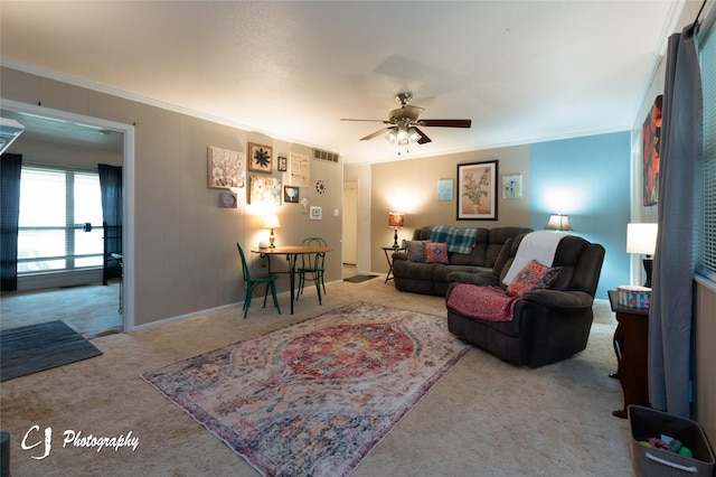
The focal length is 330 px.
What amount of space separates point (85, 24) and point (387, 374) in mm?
3164

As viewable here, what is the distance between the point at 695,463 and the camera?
1209mm

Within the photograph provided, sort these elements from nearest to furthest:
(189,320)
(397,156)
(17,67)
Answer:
(17,67) → (189,320) → (397,156)

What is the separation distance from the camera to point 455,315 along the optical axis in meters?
3.14

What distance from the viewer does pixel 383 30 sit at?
88.7 inches

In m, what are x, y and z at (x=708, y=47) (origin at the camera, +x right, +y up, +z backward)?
(1.61, 0.88, -1.53)

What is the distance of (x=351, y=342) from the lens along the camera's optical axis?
10.1 ft

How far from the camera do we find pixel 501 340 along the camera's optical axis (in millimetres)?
2627

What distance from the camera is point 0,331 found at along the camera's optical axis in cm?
342

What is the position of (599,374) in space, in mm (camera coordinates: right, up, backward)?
(1792, -1010, -2475)

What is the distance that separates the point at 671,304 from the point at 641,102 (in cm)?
311

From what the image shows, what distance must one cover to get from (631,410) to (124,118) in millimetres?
4474

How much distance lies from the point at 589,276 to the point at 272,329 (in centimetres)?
297

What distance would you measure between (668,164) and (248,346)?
122 inches

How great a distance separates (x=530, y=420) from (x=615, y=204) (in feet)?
13.0

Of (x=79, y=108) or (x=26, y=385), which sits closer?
(x=26, y=385)

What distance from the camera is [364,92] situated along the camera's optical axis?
325 centimetres

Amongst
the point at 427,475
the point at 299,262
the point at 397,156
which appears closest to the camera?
the point at 427,475

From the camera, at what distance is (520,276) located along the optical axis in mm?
3076

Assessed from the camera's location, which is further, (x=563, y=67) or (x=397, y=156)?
(x=397, y=156)

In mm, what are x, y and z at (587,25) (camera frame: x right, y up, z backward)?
(1525, 1414, -2209)

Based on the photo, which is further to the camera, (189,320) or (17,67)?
(189,320)

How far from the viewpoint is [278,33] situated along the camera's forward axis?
2.29m
